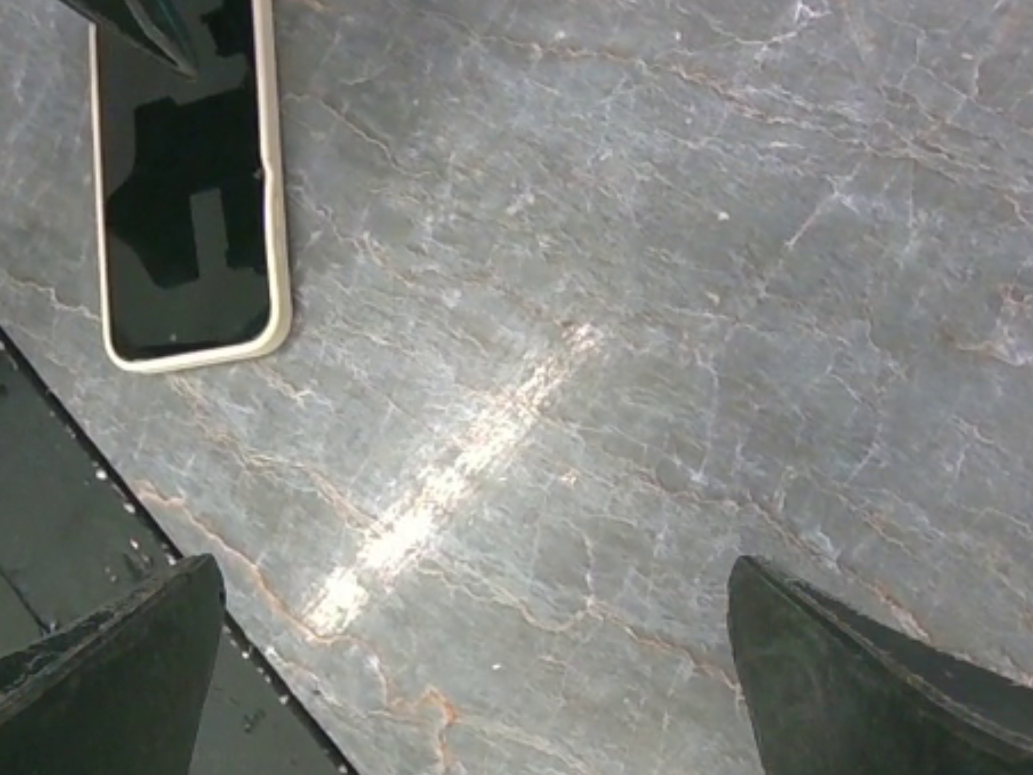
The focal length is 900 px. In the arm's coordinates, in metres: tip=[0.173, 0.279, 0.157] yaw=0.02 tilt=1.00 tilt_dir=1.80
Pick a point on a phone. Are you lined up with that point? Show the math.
Phone: pixel (186, 152)
Spot straight below the gripper: (614, 560)
Gap right in the picture ≈ -0.154 m
Gap up in the picture ≈ 0.151 m
Picture right, in the arm's axes = (cos(yaw), sin(yaw)) = (cos(0.02), sin(0.02)) = (1.000, 0.020)
Picture up, in the arm's axes = (-sin(yaw), cos(yaw)) = (-0.020, 1.000)
Move = gap right × picture right + gap up × picture up = -0.154 × (1.000, 0.020) + 0.151 × (-0.020, 1.000) = (-0.157, 0.148) m
Goal = tip + move = (0.173, 0.279) + (-0.157, 0.148) = (0.016, 0.427) m
Length of the move = √((-0.157)² + 0.148²) = 0.216 m
Lined up (within 0.02 m)? 0.216 ≥ 0.02, so no
